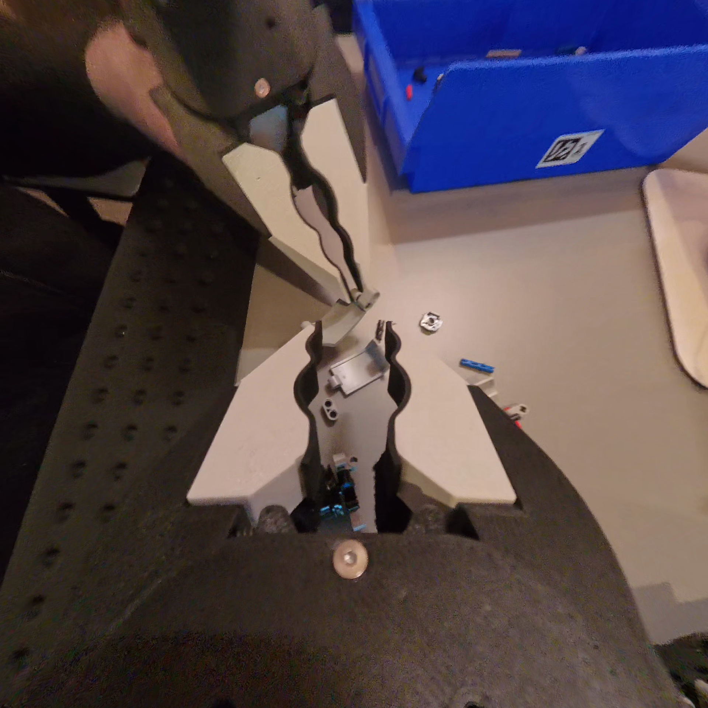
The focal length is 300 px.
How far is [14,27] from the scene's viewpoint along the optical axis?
0.616 ft

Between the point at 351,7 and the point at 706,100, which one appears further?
the point at 351,7

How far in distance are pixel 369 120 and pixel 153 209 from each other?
8.87 inches

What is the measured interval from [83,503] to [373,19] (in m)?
0.44

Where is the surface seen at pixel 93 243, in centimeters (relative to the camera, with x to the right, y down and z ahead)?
(-20.2, -8.6, 23.0)

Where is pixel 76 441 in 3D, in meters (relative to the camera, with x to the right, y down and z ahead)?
(-0.164, 0.052, 0.176)

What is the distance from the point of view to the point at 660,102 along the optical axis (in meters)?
0.23

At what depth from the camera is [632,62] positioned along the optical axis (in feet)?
0.62

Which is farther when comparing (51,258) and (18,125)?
(18,125)

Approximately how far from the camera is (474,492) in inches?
2.52

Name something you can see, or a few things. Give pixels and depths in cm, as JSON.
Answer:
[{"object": "curved grey panel", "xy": [341, 323], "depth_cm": 20.4}, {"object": "black perforated mat", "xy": [153, 383], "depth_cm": 18.9}, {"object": "blue bin", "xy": [536, 96], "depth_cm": 20.1}]

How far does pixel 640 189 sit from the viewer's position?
29.0cm

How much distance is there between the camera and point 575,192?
285 mm

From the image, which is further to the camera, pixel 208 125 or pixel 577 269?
pixel 577 269

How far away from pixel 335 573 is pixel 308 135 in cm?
17.9

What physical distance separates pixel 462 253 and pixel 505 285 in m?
0.04

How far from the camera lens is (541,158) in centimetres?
26.2

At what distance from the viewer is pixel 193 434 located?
0.08 m
